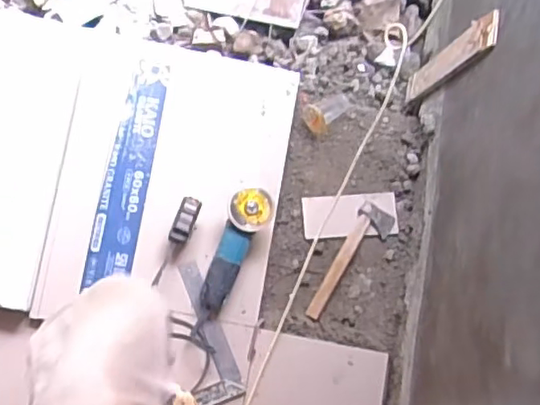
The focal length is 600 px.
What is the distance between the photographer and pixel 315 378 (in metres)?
1.295

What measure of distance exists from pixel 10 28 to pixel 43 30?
77 mm

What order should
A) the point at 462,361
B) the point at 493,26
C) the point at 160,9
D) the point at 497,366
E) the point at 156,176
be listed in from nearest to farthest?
1. the point at 497,366
2. the point at 462,361
3. the point at 493,26
4. the point at 156,176
5. the point at 160,9

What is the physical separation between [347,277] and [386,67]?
513mm

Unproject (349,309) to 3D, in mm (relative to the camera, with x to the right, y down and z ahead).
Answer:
(173, 238, 1363)

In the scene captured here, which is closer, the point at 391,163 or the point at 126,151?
the point at 126,151

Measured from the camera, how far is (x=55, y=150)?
1247 mm

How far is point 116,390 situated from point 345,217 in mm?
877

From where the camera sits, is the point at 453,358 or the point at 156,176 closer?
the point at 453,358

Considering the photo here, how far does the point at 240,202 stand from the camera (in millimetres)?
1253

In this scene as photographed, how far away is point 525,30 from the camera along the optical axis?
1083 mm

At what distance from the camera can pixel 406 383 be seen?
1.231m

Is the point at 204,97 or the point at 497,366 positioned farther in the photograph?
the point at 204,97

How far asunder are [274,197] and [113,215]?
351 millimetres

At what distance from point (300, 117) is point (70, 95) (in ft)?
1.702

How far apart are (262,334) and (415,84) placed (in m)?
0.660

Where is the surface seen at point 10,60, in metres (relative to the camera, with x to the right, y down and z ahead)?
(-0.581, -0.319, 1.289)

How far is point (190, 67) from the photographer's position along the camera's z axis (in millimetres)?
1333

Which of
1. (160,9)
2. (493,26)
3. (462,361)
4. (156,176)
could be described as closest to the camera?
(462,361)

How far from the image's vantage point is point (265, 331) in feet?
4.211

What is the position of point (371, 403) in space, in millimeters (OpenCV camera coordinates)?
(212, 428, 1307)

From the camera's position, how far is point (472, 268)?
106.8 cm

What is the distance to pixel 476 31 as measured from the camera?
47.49 inches
